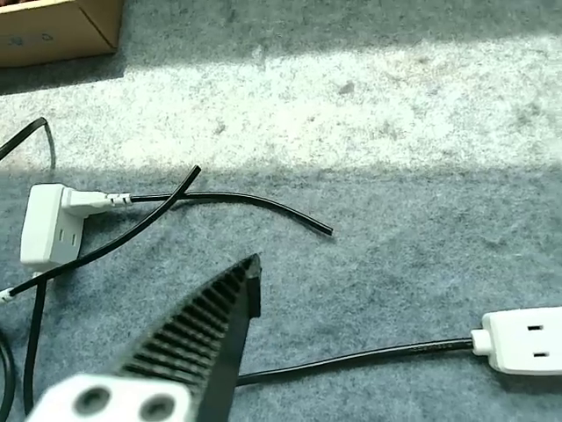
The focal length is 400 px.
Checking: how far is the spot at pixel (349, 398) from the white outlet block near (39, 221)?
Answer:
0.198 meters
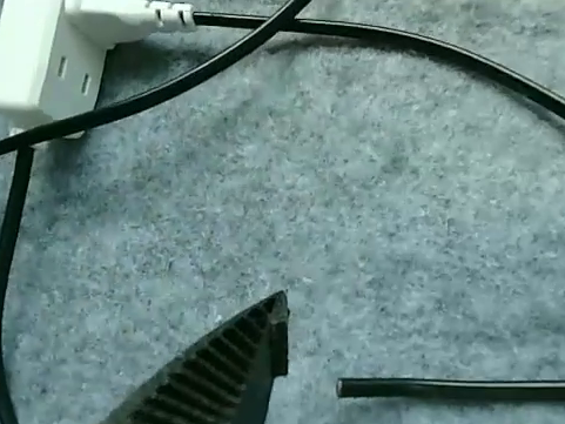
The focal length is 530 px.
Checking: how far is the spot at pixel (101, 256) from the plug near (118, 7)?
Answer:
0.079 meters
